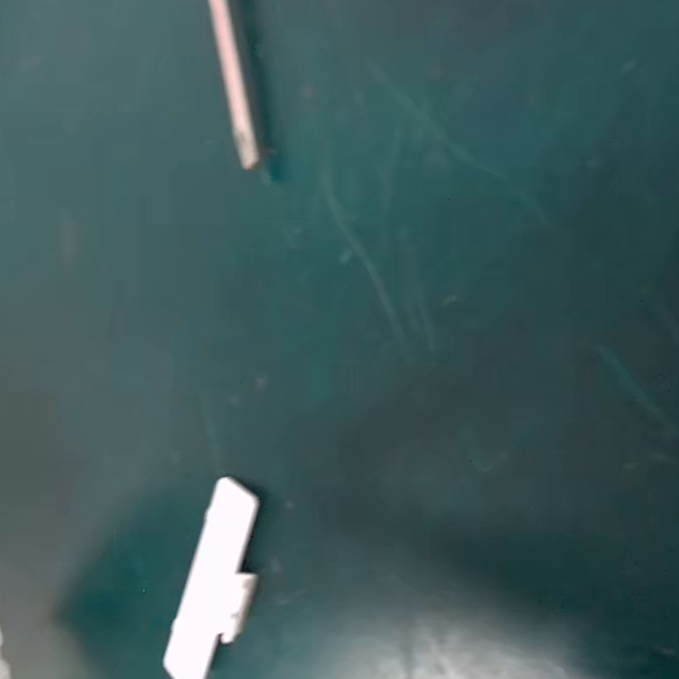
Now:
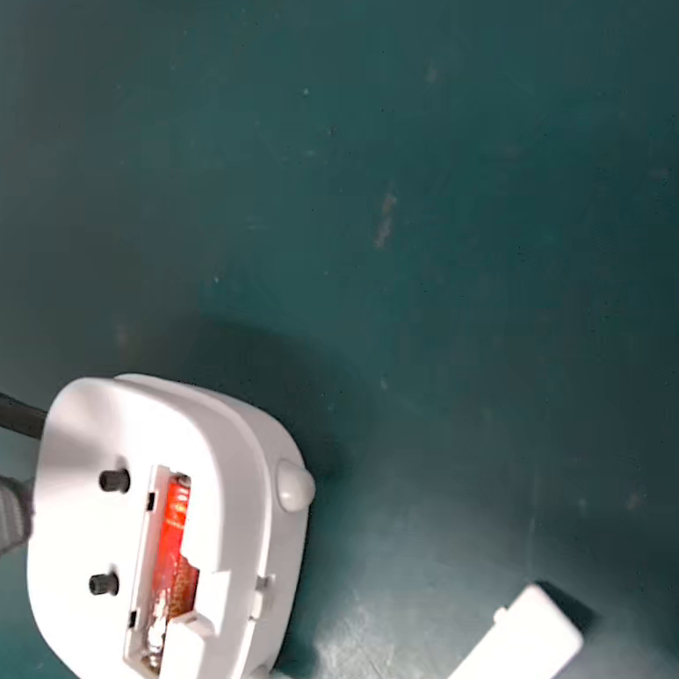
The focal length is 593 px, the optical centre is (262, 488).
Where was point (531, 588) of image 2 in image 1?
[221, 481]
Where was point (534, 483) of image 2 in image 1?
[200, 399]
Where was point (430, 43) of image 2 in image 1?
[58, 104]
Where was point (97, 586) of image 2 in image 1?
moved
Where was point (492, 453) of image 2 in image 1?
[170, 388]
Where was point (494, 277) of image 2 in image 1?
[137, 255]
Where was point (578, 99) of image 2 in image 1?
[151, 111]
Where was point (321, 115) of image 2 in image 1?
[5, 181]
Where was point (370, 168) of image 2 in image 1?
[44, 207]
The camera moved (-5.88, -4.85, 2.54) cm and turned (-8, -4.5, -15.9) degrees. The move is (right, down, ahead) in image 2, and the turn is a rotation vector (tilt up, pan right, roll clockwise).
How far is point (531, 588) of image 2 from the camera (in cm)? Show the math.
Same point in image 1: (221, 481)
Lens distortion: small
Without the rotation = (221, 481) rotated by (8, 4.5, 15.9) degrees = (282, 394)
Parallax in x = 282 - 531 = -249 px
Pixels from centre = 282 - 262 = 20 px
Depth = (focal length * move right - pixels from centre * move ahead) / parallax = (593 * (-5.88) - 20 * 2.54) / (-249) = (-3486.84 - 50.8) / (-249) = -3537.64 / (-249) = 14.2 cm
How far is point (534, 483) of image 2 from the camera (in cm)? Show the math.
Same point in image 1: (200, 399)
Lens distortion: small
Without the rotation = (200, 399) rotated by (8, 4.5, 15.9) degrees = (284, 306)
Parallax in x = 284 - 534 = -250 px
Pixels from centre = 284 - 262 = 22 px
Depth = (focal length * move right - pixels from centre * move ahead) / parallax = (593 * (-5.88) - 22 * 2.54) / (-250) = (-3486.84 - 55.88) / (-250) = -3542.72 / (-250) = 14.2 cm
